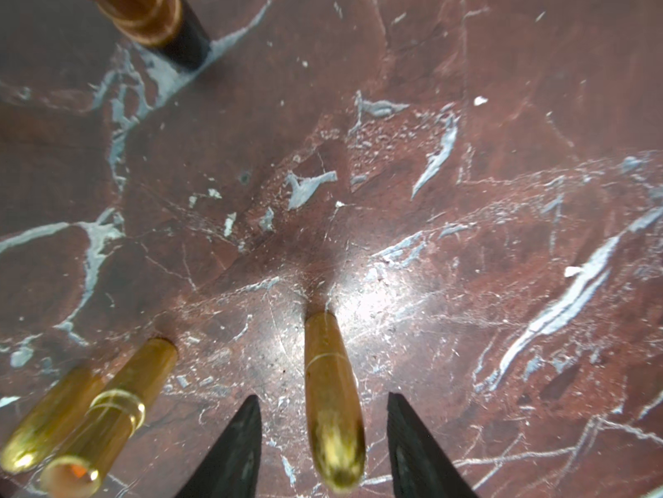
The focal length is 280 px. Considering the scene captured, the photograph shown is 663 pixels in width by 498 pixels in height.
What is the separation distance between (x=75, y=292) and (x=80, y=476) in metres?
0.073

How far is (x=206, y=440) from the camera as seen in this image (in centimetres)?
15.5

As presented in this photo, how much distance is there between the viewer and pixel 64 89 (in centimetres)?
10.5

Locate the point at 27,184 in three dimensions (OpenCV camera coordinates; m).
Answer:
(-0.127, -0.025, 0.112)

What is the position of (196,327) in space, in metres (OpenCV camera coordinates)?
(-0.068, 0.037, 0.137)

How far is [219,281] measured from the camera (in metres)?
0.133

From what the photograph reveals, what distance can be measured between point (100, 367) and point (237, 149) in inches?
4.88

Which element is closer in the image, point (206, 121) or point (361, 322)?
point (206, 121)

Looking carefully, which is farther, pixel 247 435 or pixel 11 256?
pixel 11 256

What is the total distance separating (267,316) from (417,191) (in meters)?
0.093

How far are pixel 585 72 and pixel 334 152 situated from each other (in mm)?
118

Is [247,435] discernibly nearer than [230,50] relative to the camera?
Yes

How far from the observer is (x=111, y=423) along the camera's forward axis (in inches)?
3.93

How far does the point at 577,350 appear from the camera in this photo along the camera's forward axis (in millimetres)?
169

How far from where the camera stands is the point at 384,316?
0.148 meters

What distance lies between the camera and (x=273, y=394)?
153 millimetres

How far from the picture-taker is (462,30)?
4.62 inches

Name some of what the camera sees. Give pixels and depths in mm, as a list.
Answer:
- slim gold metal lipstick tube [332, 389]: 95 mm
